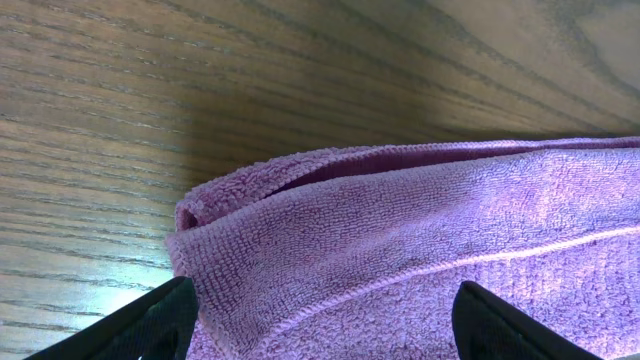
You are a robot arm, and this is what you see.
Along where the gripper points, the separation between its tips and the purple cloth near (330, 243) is 1.2 in.
